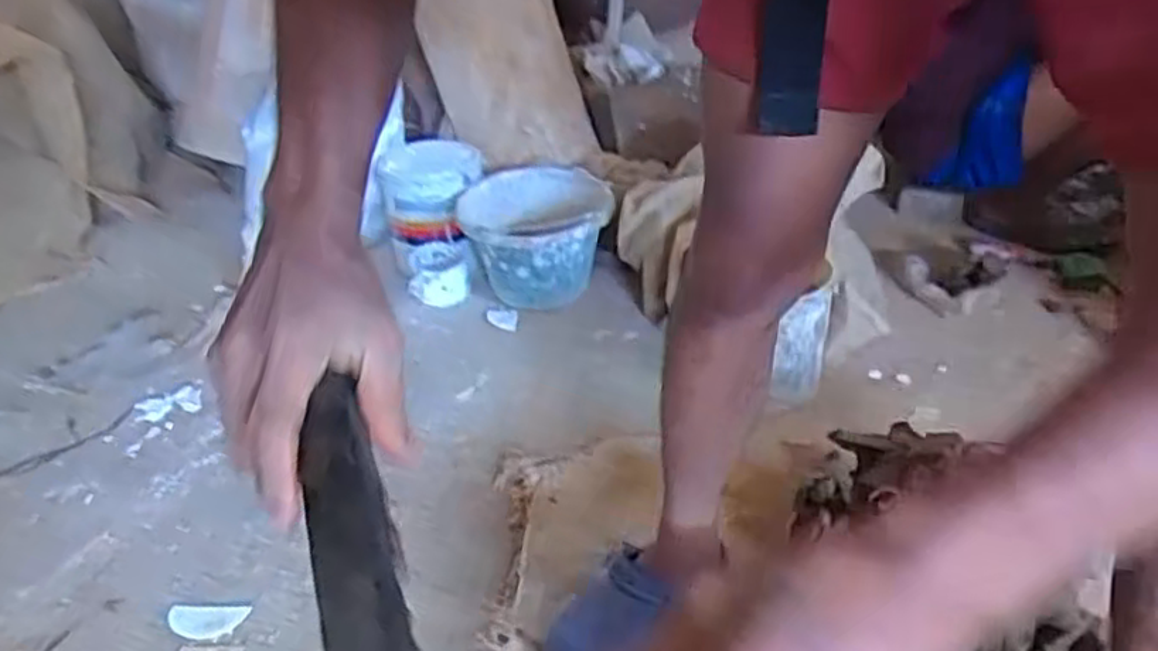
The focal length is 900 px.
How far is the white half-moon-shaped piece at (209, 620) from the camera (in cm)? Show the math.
Edges: (166, 616), (248, 616)
Real span ≈ 9.0 cm
Apparent span = 248 - 166 = 82 px
Depth = focal length * real span / apparent span = 900 * 9.0 / 82 = 98.8 cm
